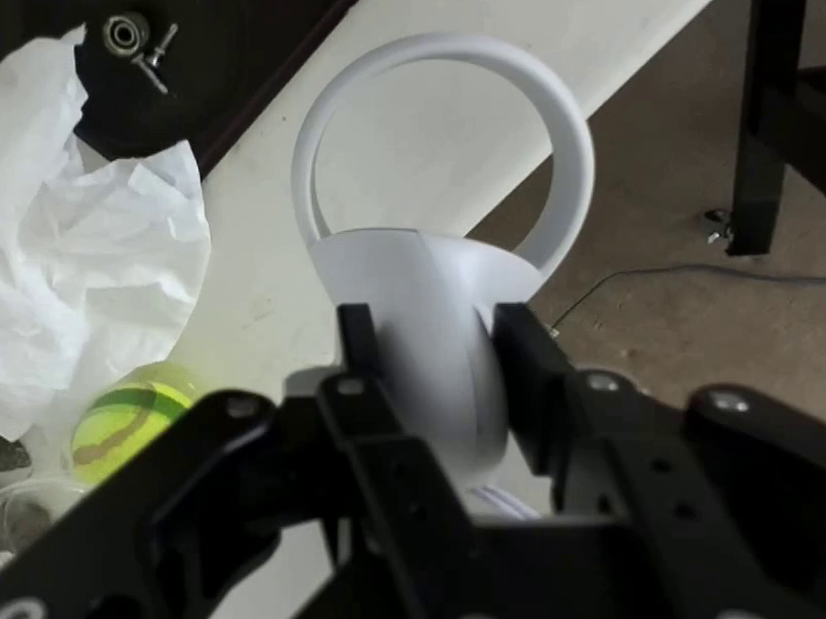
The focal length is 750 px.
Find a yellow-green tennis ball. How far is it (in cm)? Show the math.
Position in the image: (136, 409)
Opposite edges: (73, 463), (165, 385)
Apparent span = sqrt((165 - 73)^2 + (463 - 385)^2) = 121 px
Real span: about 5.3 cm
Distance from the camera = focal length * real span / apparent span = 750 * 5.3 / 121 = 32.9 cm
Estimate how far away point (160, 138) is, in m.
0.30
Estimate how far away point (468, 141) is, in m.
0.30
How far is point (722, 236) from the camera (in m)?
1.43
